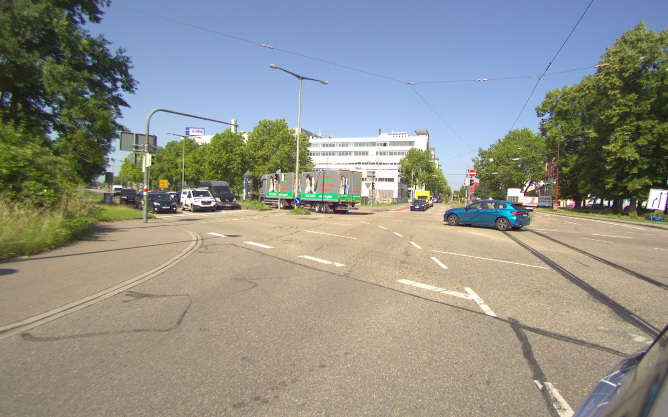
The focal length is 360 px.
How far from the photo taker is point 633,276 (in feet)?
24.3

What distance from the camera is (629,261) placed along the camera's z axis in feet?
30.2

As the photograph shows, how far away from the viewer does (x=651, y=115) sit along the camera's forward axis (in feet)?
140

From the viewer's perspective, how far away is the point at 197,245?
10.1 m

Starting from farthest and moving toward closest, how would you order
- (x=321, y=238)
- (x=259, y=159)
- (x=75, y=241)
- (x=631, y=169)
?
(x=259, y=159) > (x=631, y=169) > (x=321, y=238) > (x=75, y=241)

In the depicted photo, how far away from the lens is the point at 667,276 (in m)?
7.37

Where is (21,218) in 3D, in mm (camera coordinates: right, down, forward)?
(-7114, 205, 7926)

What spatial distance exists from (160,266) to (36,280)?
6.73 feet

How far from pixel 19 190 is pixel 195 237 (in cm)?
470

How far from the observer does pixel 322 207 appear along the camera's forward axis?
31.8 metres

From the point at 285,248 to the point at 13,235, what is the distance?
5790 millimetres

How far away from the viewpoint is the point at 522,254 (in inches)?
378

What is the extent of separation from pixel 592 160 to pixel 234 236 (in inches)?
2158

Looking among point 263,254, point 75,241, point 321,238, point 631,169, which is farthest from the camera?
point 631,169

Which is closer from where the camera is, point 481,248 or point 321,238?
point 481,248

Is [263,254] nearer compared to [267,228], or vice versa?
[263,254]

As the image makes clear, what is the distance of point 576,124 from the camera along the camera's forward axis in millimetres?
63768

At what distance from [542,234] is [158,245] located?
15109 millimetres

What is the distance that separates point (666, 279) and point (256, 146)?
2551 inches

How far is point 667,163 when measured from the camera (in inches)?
1704

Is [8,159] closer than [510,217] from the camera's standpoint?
Yes

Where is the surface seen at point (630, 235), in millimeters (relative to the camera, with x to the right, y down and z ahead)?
(13439, 1187, 16534)

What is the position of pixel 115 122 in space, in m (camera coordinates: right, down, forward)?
(-17.49, -6.65, 28.01)
